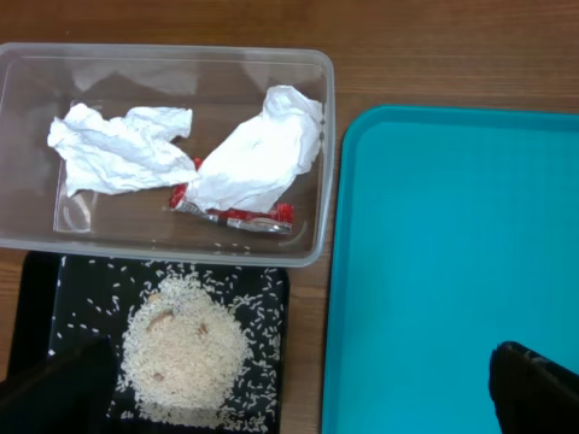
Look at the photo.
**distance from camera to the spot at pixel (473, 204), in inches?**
The spot at pixel (473, 204) sits about 16 in away.

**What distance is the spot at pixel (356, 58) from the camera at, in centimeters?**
It's roughly 43 cm from the lens.

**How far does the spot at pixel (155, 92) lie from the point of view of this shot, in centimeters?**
It's 43 cm away.

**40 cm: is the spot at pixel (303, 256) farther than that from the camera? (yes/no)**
No.

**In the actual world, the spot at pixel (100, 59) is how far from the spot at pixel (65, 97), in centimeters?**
Just about 11 cm.

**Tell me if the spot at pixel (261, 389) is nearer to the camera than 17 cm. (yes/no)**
No.

